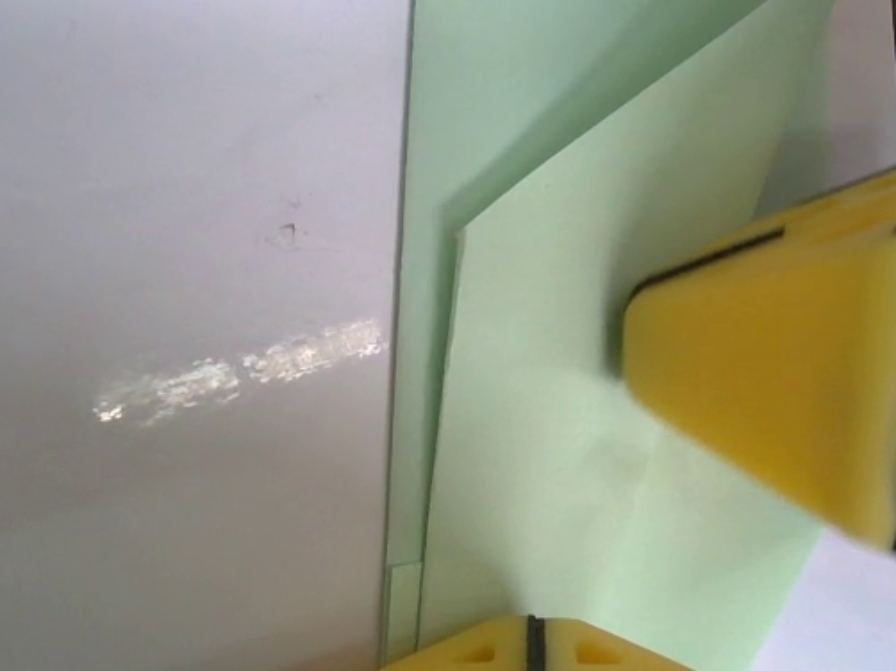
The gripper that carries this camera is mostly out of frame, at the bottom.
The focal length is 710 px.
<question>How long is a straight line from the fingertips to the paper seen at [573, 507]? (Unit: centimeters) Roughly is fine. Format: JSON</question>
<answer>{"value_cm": 2}</answer>
